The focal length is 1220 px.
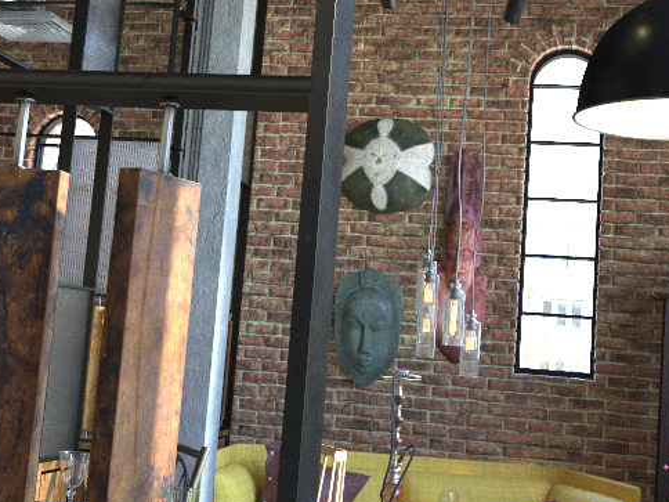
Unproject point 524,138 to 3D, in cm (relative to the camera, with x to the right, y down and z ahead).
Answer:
(103, -61, 658)

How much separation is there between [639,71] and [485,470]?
13.1 ft

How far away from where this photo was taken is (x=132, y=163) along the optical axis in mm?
5134

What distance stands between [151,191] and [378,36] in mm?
6257

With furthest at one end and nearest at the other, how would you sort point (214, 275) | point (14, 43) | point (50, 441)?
point (14, 43)
point (214, 275)
point (50, 441)

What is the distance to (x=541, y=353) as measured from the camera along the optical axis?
6.59m

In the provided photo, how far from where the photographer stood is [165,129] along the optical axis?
0.68 metres

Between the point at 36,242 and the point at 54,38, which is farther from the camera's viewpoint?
the point at 54,38

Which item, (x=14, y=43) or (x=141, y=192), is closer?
(x=141, y=192)

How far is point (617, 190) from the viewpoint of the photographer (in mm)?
6455

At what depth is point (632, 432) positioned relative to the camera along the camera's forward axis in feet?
20.8

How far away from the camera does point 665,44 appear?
264 cm

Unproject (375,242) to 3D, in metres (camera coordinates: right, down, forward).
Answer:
(0.22, -0.05, 6.69)

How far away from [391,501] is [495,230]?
7.01 feet

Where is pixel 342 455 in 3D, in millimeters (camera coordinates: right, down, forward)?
(22, 564, 3431)

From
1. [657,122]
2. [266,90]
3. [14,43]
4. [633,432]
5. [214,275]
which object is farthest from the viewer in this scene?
[14,43]

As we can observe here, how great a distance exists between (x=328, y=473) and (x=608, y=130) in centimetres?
324

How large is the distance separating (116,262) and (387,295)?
5.93m

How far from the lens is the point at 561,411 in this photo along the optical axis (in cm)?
642

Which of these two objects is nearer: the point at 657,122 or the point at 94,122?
the point at 657,122

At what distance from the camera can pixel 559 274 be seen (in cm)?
660

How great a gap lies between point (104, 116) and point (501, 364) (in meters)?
2.83

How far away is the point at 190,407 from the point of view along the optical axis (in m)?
5.24
